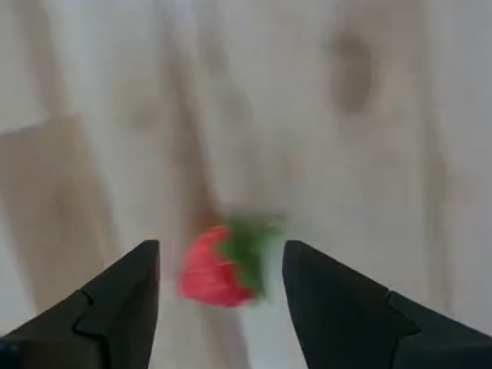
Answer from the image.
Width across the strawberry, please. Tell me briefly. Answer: The strawberry: about 3.3 centimeters.
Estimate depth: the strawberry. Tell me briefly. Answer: Looks like 15.4 centimeters.
